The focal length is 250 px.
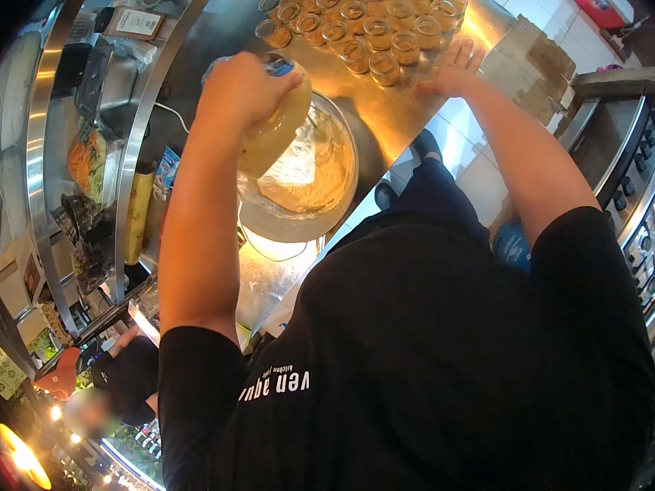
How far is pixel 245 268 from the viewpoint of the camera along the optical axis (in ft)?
2.463

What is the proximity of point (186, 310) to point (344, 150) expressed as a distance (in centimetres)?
42.2

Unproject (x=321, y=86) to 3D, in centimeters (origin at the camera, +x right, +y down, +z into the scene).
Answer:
(-1.8, -36.2, 49.4)

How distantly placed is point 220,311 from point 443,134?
1.250 metres

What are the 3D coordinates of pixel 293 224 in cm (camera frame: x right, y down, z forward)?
(-7.8, -4.8, 57.1)

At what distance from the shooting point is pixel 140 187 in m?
0.680

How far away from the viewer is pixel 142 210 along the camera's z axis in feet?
2.414

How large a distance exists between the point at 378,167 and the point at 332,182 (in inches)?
4.59

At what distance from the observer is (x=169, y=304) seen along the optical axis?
0.258m

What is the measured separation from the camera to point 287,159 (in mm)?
540

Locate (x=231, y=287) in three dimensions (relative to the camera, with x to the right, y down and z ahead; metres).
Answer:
(-0.127, 0.055, 0.313)

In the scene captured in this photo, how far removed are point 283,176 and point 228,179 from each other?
1.015ft

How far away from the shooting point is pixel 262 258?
2.347 feet

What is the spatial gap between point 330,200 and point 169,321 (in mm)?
406

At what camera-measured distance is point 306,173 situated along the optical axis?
0.535 meters

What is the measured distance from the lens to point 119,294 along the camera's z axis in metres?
0.702

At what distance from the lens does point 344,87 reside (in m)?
0.482

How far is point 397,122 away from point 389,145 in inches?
2.15
